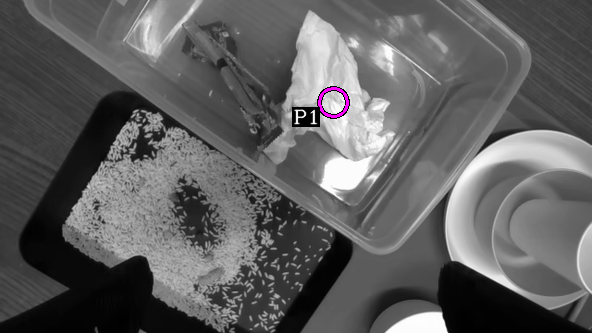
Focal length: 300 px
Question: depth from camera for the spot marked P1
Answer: 26.3 cm

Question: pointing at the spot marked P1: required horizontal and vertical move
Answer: 3.2 cm to the right / 0.7 cm up

